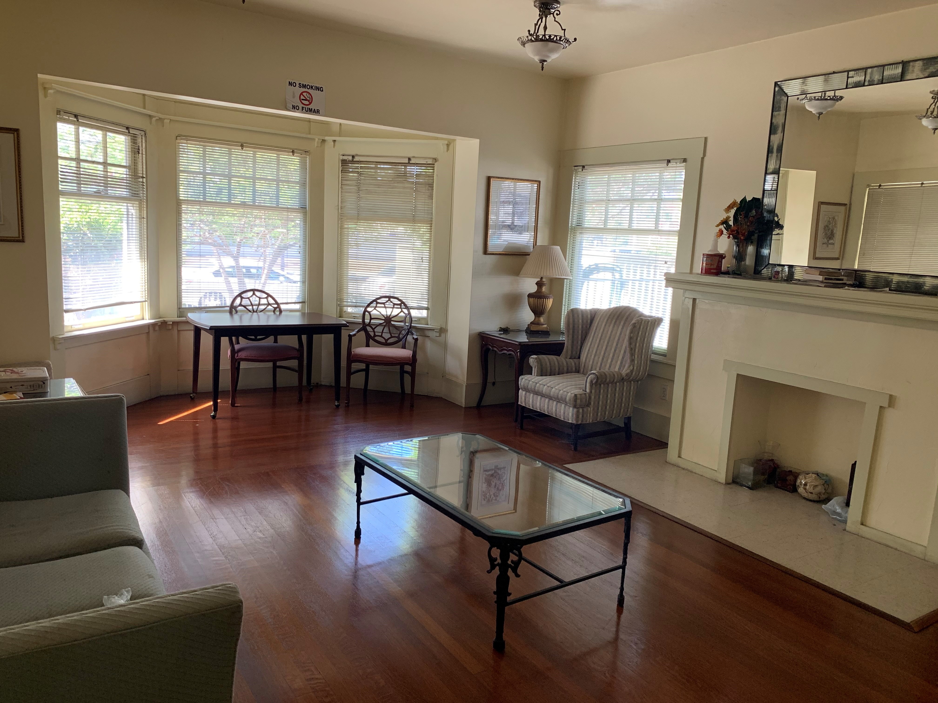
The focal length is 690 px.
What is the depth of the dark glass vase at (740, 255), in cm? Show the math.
Edges: (742, 239), (738, 275)
True size ≈ 23.1 cm
Apparent size = sqrt((742 - 738)^2 + (275 - 239)^2) = 36 px
Distance = focal length * true size / apparent size = 690 * 23.1 / 36 = 442.8 cm
